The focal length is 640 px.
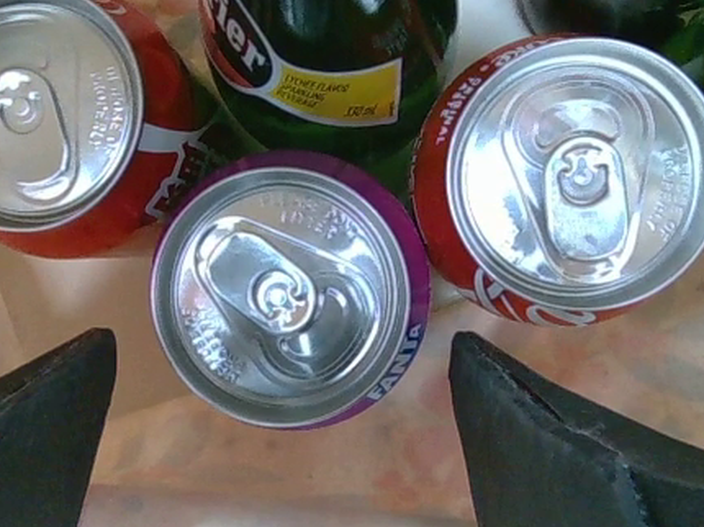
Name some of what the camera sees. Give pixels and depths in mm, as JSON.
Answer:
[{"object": "purple-sided aluminium drink can", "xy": [288, 288], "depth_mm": 134}]

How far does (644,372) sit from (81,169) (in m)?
0.184

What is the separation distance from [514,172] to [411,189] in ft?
0.079

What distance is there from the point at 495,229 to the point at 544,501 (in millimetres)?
55

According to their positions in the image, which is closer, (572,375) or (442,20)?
(442,20)

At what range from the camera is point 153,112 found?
0.135 meters

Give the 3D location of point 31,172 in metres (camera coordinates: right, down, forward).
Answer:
(-0.068, -0.019, 0.130)

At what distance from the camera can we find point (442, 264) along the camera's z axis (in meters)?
0.142

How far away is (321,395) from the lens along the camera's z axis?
0.137 m

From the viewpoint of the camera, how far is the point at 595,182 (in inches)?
5.03

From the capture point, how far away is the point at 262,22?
0.111m

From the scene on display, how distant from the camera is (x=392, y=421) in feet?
0.712

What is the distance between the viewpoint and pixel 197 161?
0.152 m

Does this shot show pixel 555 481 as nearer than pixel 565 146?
Yes

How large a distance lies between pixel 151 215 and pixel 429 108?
7.1 cm

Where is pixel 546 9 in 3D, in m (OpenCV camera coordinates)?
(0.064, -0.085, 0.215)

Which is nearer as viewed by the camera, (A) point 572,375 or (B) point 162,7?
(B) point 162,7

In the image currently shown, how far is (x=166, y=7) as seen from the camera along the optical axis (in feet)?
0.584
